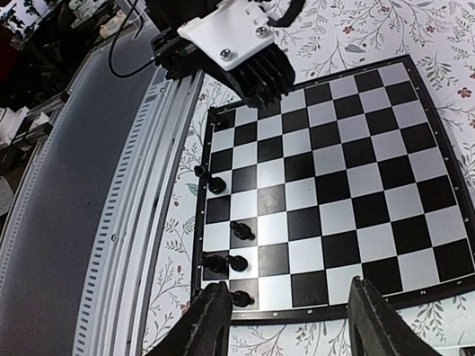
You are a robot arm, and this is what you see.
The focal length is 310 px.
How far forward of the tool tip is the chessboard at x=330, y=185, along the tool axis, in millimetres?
185 millimetres
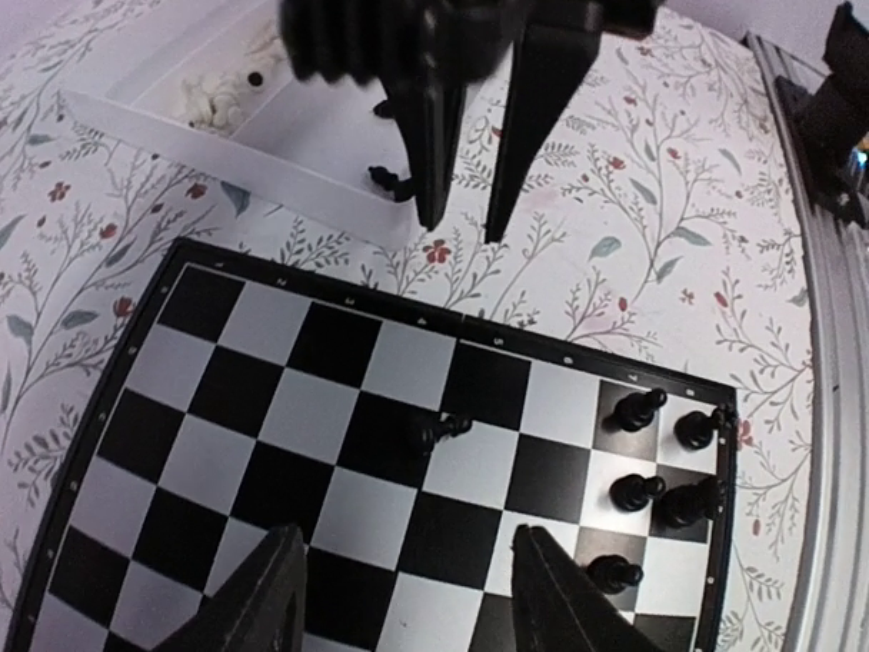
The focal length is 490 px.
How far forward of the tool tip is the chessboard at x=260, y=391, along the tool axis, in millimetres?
88 millimetres
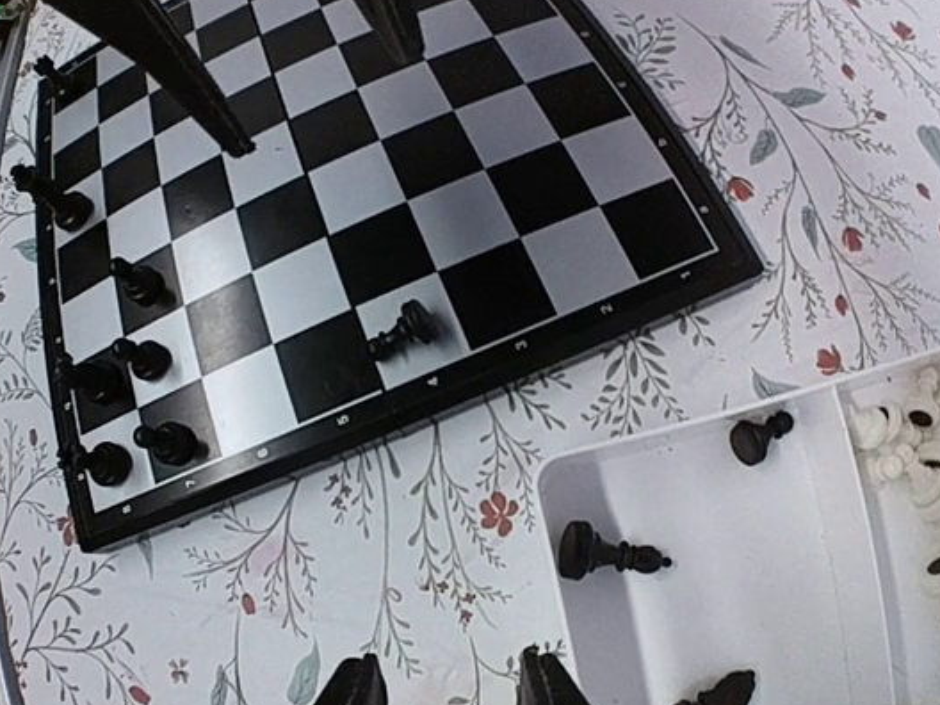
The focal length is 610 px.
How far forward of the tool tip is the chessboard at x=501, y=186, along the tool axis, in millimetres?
161 millimetres
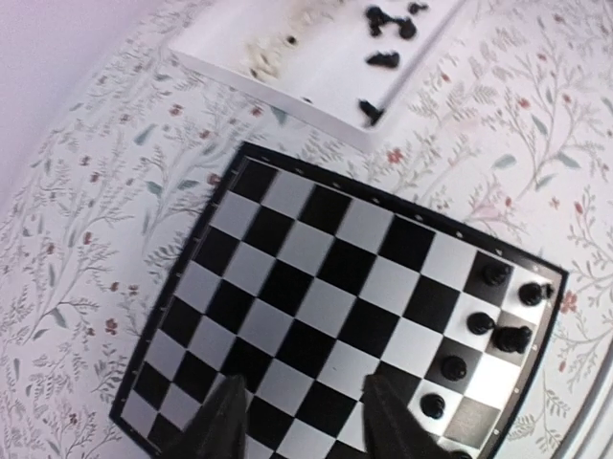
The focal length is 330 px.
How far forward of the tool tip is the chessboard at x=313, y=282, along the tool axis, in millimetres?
121 millimetres
